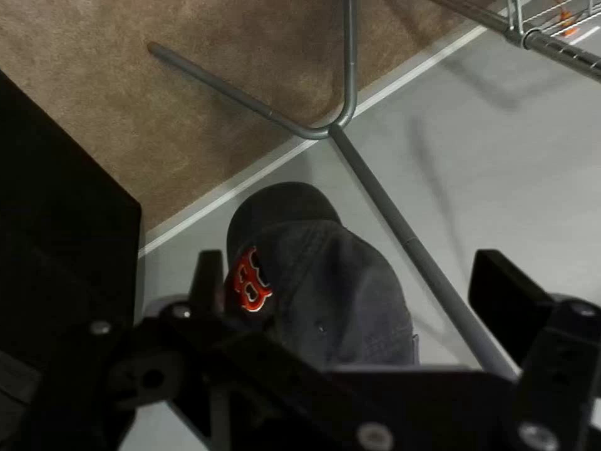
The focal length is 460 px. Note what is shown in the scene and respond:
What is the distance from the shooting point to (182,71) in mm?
1186

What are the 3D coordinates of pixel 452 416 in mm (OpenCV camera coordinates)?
(27, 35, 86)

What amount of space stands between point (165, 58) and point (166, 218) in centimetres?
51.3

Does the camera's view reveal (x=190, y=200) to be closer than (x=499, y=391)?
No

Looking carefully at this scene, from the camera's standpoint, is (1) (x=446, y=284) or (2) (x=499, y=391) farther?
(1) (x=446, y=284)

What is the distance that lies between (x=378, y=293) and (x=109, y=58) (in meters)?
1.094

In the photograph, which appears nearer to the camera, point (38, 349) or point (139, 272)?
point (38, 349)

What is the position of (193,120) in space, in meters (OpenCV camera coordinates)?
(-0.303, -0.297, 1.278)

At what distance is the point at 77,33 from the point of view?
1084 millimetres

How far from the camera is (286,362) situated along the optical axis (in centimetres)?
9.0

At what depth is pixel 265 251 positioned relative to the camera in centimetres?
34.0

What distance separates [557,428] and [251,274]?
0.939ft

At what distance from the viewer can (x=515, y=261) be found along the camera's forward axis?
0.789 metres

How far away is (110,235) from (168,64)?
18.51 inches

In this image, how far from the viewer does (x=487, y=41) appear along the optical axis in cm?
121.6

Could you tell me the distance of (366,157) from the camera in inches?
45.77

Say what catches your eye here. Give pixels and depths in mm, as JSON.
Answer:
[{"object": "floor", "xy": [80, 51], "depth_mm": 1108}]

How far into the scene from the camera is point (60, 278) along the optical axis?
2.955 ft
